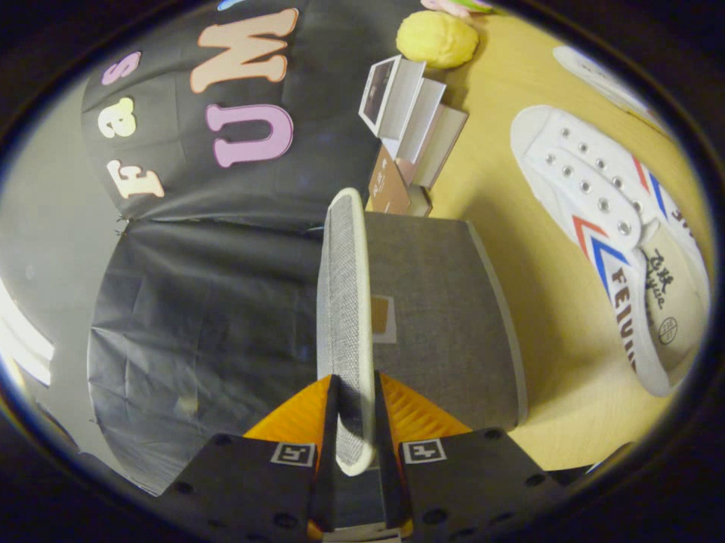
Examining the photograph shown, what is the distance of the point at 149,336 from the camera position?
714 millimetres

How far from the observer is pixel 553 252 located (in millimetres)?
169

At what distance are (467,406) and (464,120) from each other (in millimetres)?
398

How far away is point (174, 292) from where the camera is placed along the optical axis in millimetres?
855

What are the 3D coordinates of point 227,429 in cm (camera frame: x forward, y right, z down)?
(59.2, -46.8, 62.5)

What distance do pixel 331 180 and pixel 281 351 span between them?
30.88 inches

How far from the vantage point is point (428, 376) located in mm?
163

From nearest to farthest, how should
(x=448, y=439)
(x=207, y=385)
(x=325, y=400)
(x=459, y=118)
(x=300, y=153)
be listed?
(x=448, y=439), (x=325, y=400), (x=459, y=118), (x=207, y=385), (x=300, y=153)

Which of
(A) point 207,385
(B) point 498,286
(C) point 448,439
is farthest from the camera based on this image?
(A) point 207,385

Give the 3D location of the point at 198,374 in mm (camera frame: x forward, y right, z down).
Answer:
(690, -605, 429)

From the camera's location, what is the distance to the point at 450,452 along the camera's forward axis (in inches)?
2.13

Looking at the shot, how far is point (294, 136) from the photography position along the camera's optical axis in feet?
2.476

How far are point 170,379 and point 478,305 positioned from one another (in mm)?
1039

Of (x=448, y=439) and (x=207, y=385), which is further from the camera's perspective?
(x=207, y=385)

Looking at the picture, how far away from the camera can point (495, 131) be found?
22.4cm

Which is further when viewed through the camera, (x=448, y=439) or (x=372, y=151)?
(x=372, y=151)

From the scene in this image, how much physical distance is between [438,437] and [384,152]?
2.022 ft

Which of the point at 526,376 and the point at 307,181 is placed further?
the point at 307,181

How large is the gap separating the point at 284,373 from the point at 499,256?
0.803 meters

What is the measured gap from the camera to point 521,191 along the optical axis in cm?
20.5

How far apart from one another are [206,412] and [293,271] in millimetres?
759

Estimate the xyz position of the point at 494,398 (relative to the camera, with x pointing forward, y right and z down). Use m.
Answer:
(0.161, 0.112, 0.122)

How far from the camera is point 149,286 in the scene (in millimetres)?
842
